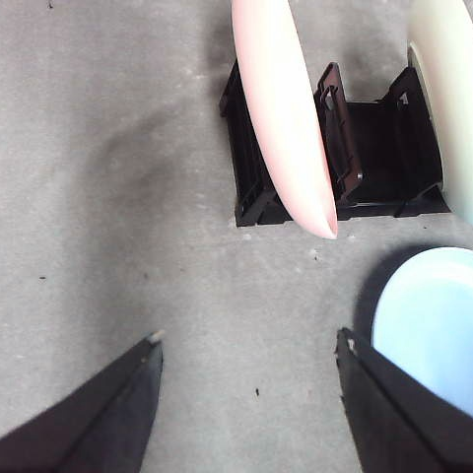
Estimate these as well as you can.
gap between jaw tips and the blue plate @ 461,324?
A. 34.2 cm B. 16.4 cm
A
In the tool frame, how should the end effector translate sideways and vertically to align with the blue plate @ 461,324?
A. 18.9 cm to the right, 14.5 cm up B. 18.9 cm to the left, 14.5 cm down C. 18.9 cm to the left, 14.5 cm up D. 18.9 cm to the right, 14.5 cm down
D
